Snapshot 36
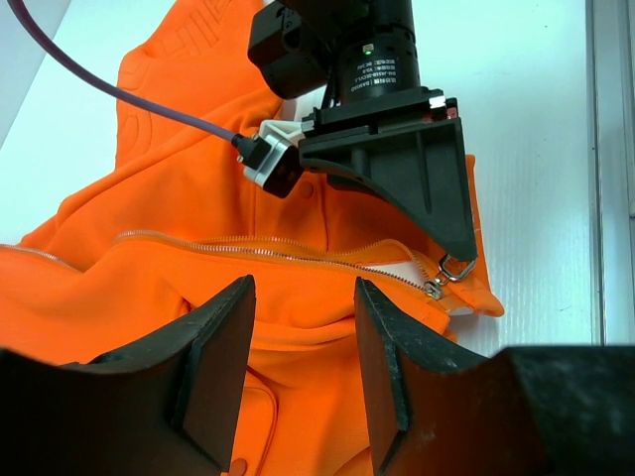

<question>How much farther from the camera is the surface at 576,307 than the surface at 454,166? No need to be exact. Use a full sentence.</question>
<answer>The range offset of the surface at 576,307 beyond the surface at 454,166 is 81 millimetres.</answer>
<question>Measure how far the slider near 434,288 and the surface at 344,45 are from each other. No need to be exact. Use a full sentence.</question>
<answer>The direct distance between the slider near 434,288 and the surface at 344,45 works out to 161 millimetres.</answer>
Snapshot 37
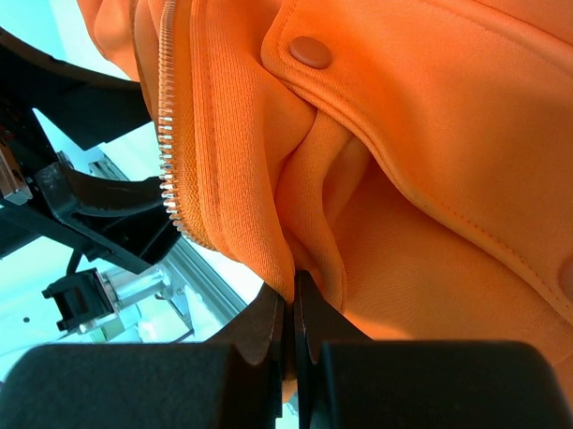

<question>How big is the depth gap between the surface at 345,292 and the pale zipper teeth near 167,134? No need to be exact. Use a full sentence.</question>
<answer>The depth gap between the pale zipper teeth near 167,134 and the farther surface at 345,292 is 24 millimetres.</answer>
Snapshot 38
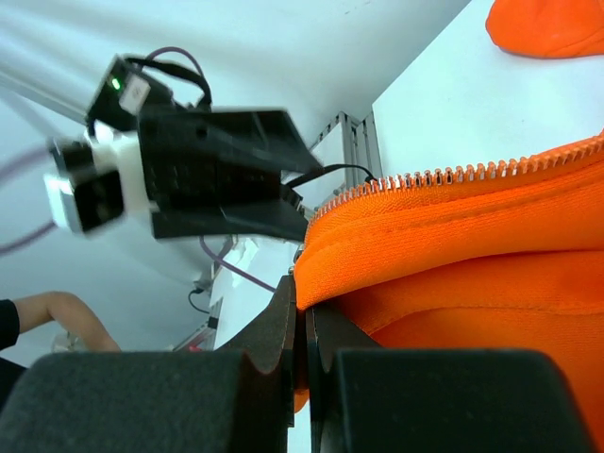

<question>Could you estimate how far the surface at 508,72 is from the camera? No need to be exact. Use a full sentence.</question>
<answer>The surface at 508,72 sits 463 millimetres from the camera.</answer>
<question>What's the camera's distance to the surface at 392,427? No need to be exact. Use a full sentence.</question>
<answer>In camera coordinates, the surface at 392,427 has a depth of 30 millimetres.</answer>
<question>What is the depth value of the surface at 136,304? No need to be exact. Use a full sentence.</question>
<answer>From the viewpoint of this photo, the surface at 136,304 is 1416 millimetres away.</answer>
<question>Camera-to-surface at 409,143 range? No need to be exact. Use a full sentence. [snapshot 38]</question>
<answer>The camera sees the surface at 409,143 at a depth of 577 millimetres.</answer>
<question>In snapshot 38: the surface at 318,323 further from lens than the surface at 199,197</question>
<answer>no</answer>
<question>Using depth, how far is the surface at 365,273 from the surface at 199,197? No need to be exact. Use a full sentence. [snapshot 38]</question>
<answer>Between the surface at 365,273 and the surface at 199,197, the distance is 193 millimetres.</answer>
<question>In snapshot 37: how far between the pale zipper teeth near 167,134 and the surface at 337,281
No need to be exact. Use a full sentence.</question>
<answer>The distance from the pale zipper teeth near 167,134 to the surface at 337,281 is 77 millimetres.</answer>
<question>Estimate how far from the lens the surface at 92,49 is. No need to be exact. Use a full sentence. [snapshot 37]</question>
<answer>Along the camera's viewing axis, the surface at 92,49 is 498 millimetres out.</answer>
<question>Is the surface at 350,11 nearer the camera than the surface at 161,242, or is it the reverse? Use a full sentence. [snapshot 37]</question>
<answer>Depth-wise, of the surface at 350,11 and the surface at 161,242, the nearer is the surface at 350,11.</answer>
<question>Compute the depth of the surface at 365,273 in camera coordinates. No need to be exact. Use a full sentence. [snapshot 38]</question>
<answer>Measured from the camera, the surface at 365,273 is 110 millimetres away.</answer>
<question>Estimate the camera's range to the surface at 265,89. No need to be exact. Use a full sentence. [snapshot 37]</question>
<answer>The camera sees the surface at 265,89 at a depth of 125 millimetres.</answer>
